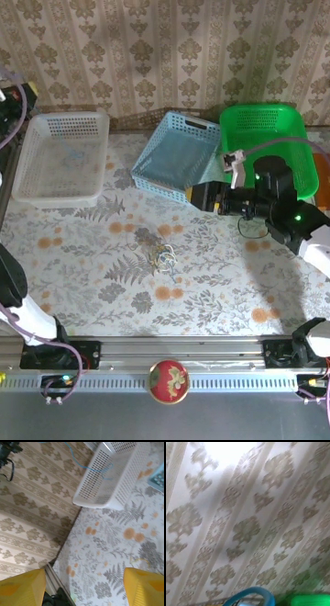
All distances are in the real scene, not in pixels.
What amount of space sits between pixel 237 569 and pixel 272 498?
19.4 cm

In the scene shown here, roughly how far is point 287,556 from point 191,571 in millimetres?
261

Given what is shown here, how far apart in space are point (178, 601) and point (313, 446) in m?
0.44

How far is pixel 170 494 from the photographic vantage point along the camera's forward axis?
1.116ft

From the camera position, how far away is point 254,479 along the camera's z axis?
1.314 feet

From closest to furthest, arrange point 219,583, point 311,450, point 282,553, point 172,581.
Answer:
point 311,450
point 172,581
point 219,583
point 282,553

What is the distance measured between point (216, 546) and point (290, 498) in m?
0.18

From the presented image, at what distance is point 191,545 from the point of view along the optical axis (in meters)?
0.42

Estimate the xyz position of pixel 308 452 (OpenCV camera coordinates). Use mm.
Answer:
(108, -131, 422)

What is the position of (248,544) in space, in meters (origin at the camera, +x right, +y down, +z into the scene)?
(0.001, 0.046, 0.490)

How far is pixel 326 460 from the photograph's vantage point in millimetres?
454

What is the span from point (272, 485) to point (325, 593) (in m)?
0.56

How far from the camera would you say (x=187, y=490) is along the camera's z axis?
1.151ft

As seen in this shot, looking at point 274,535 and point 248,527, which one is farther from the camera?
point 274,535

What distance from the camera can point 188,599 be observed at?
0.51 meters

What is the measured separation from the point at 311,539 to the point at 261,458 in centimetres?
29.1

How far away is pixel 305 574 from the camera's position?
0.68m

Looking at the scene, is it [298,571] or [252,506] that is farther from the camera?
[298,571]

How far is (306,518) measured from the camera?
52.8 cm

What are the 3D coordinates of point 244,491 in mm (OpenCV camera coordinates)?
(-8, -59, 405)

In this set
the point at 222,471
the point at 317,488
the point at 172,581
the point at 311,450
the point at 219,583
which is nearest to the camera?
the point at 222,471

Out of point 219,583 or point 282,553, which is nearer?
point 219,583

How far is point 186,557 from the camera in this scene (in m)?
0.43
